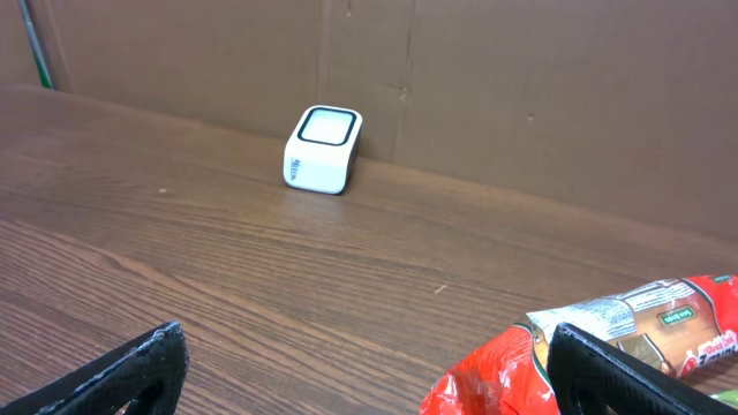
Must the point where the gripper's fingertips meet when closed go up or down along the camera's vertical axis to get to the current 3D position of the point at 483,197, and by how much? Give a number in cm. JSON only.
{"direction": "up", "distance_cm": 4.7}

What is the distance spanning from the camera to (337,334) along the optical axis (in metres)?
0.310

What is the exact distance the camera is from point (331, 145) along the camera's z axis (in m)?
0.508

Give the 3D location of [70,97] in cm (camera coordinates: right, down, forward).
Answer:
(-63.7, -23.5, 80.1)

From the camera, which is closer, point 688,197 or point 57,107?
point 688,197

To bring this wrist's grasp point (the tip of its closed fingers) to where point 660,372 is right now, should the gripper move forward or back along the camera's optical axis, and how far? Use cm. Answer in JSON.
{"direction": "back", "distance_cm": 2.8}

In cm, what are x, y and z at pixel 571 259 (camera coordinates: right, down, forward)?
(24.2, 6.4, 43.8)

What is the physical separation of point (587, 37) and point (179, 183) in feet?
1.867

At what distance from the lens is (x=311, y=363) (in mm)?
283

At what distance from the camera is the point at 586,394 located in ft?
0.264

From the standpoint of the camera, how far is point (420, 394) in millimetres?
270

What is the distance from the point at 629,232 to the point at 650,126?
14.4cm

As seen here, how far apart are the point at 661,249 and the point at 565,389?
51.4cm

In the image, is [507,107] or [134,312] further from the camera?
[507,107]

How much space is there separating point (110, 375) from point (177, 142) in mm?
644

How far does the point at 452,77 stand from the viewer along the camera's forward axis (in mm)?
549

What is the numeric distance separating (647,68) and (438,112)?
268 mm

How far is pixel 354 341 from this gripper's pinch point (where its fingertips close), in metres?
0.224

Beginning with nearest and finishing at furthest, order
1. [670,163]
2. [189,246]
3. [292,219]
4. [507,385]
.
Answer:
1. [507,385]
2. [189,246]
3. [292,219]
4. [670,163]

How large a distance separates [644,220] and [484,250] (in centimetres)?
28.6

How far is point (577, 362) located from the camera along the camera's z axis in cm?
8.2

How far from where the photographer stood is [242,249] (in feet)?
1.302

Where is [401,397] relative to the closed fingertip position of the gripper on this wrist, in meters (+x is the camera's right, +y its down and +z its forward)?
(0.026, 0.102, 0.172)

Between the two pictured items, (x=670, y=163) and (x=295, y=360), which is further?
(x=670, y=163)

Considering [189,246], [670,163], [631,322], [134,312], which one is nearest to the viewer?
[631,322]

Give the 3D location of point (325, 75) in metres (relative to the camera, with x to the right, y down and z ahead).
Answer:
(-0.066, -0.215, 0.616)

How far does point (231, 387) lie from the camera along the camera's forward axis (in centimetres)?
26.0
